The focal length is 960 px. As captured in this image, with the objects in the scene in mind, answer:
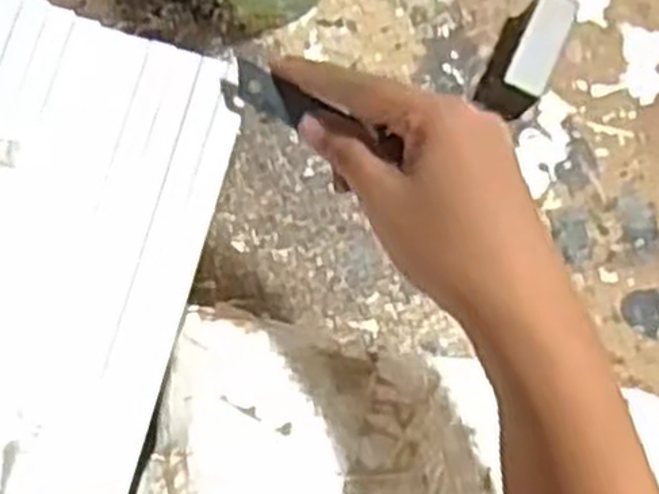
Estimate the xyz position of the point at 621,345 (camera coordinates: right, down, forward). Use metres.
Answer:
(0.159, 0.056, 0.590)

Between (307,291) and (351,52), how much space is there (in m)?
0.15

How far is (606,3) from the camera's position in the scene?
2.111 feet

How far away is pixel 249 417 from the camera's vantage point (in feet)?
1.40

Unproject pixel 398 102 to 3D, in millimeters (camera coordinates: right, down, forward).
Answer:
(25, -57, 395)

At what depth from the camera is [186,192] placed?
0.42 meters

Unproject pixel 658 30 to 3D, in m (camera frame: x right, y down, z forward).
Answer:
(0.195, -0.133, 0.649)

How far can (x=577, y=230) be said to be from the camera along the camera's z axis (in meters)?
0.61

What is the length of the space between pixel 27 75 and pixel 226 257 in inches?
7.02

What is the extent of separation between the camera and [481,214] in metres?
0.37

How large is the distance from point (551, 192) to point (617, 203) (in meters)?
0.04

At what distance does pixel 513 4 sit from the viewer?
2.067 feet

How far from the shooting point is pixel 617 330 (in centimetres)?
59.1

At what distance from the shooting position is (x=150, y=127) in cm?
41.6

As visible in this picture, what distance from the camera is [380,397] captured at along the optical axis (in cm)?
44.5

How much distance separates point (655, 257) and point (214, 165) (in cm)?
30.4
